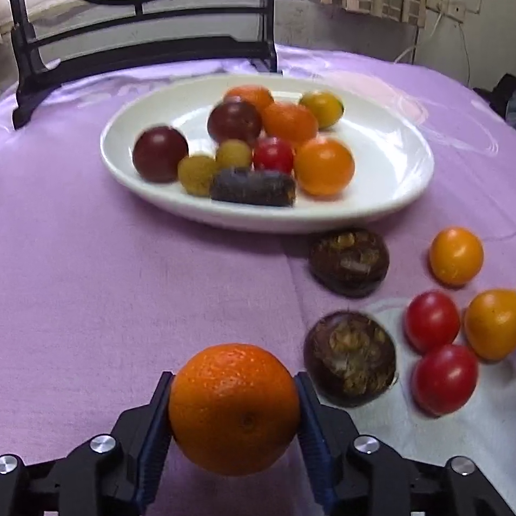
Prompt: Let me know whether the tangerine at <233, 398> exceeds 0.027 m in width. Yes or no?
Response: yes

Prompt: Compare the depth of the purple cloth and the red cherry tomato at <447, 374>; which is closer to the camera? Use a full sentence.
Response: From the camera's viewpoint, the closer of the purple cloth and the red cherry tomato at <447, 374> is the red cherry tomato.

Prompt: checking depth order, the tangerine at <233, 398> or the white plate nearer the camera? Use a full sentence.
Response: Comparing the tangerine at <233, 398> with the white plate, the nearer to the camera is the tangerine.

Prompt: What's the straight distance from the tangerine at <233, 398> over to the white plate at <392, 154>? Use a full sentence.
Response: The distance of the tangerine at <233, 398> from the white plate at <392, 154> is about 0.247 m.

